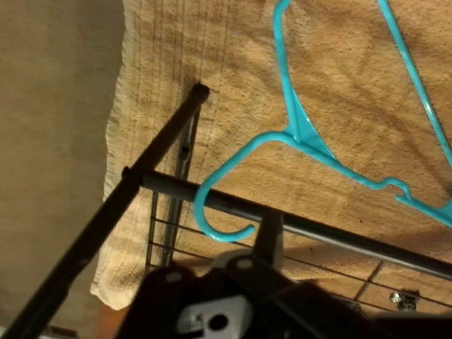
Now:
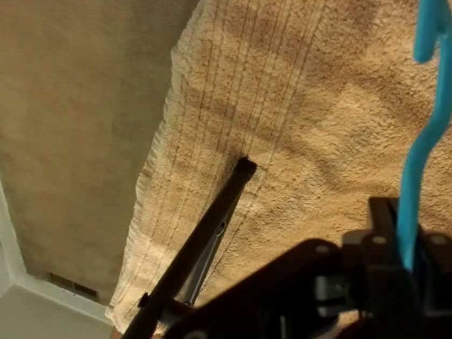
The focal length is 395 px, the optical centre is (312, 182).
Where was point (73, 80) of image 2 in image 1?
[26, 108]
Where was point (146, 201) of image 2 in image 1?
[117, 148]
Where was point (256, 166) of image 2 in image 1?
[209, 90]
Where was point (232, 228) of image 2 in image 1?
[197, 160]
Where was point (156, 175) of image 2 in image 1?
[123, 118]
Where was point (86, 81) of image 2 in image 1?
[39, 107]
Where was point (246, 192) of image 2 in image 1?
[204, 118]
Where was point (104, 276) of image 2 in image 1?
[82, 312]
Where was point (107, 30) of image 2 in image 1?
[55, 52]
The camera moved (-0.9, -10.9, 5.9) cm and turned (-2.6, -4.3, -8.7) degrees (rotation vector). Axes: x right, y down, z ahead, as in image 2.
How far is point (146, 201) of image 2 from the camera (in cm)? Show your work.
Same point in image 1: (117, 148)
Lens distortion: small
With the camera's turn undone = (117, 148) rotated by (2.6, 4.3, 8.7) degrees = (160, 105)
Parallax in y = 105 - 201 = -96 px
Pixels from centre = 105 - 182 = -77 px
Depth = (focal length × move down - pixels from centre × move ahead) / parallax = (395 × (-10.9) - (-77) × 5.9) / (-96) = (-4305.5 - (-454.3)) / (-96) = -3851.2 / (-96) = 40.1 cm
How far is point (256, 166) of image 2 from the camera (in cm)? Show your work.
Same point in image 1: (209, 90)
Lens distortion: small
With the camera's turn undone = (209, 90) rotated by (2.6, 4.3, 8.7) degrees = (255, 60)
Parallax in y = 60 - 166 = -106 px
Pixels from centre = 60 - 182 = -122 px
Depth = (focal length × move down - pixels from centre × move ahead) / parallax = (395 × (-10.9) - (-122) × 5.9) / (-106) = (-4305.5 - (-719.8)) / (-106) = -3585.7 / (-106) = 33.8 cm
